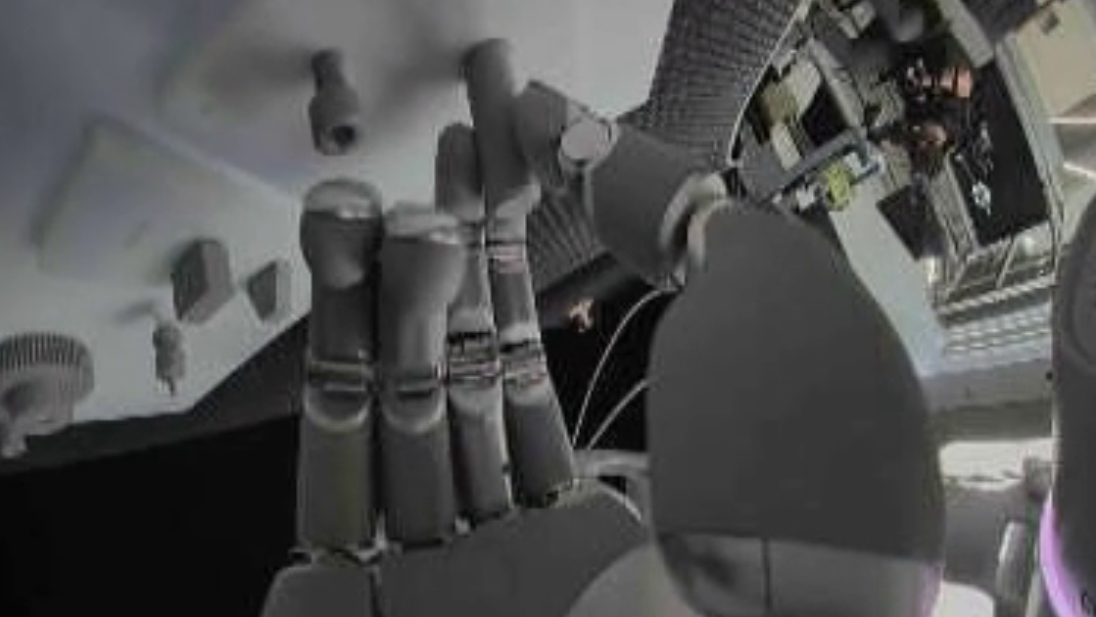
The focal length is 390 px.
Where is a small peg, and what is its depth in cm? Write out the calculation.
Position in the image: (333, 101)
Edge pixels: (334, 51), (334, 154)
Size in the image = 154 - 51 = 103 px
True size: about 2.2 cm
Depth = focal length * true size / size in the image = 390 * 2.2 / 103 = 8.3 cm
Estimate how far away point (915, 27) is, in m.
1.47
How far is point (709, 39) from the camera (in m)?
0.20
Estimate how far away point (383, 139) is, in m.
0.13
